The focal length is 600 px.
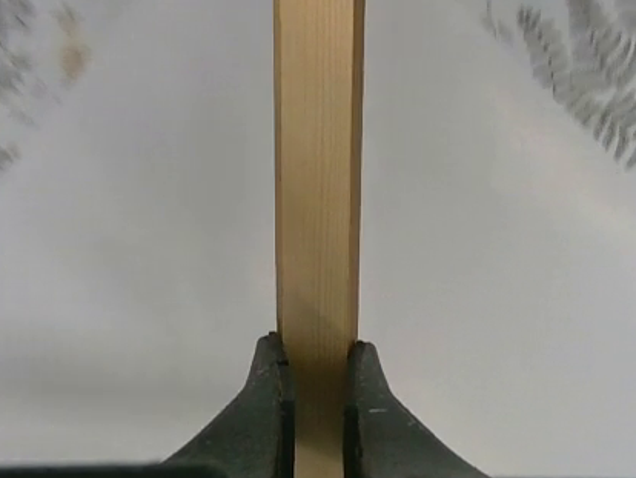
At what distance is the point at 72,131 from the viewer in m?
0.260

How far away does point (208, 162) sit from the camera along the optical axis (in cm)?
25.5

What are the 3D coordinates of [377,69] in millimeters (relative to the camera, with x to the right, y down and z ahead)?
(23, -66, 242)

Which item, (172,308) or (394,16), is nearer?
(394,16)

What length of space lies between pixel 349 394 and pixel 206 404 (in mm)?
178

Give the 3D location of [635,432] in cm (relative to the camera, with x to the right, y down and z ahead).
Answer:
(13.7, 8.4, 25.0)

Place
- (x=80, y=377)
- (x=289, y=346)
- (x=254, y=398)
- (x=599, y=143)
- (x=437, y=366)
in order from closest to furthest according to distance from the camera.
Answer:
(x=254, y=398)
(x=289, y=346)
(x=599, y=143)
(x=437, y=366)
(x=80, y=377)

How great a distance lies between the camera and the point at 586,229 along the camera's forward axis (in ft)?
0.791

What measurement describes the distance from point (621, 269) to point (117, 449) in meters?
0.239

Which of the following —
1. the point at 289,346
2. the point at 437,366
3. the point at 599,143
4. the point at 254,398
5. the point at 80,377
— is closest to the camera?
the point at 254,398

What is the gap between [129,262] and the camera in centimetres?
26.6

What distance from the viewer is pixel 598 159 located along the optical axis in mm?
237

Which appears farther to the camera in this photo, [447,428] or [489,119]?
[447,428]

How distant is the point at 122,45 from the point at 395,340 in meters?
0.167

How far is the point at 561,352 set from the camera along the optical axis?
0.817 ft

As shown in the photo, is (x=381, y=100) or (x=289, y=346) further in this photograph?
(x=381, y=100)

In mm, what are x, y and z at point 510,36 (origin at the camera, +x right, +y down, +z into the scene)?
(74, -78, 234)

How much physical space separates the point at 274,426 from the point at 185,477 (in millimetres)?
61

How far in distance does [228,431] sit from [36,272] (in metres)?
0.213

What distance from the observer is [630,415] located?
249 mm

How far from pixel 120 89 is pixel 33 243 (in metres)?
0.079

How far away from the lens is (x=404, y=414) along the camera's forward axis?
0.322ft

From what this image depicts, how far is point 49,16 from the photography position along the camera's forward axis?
254 mm
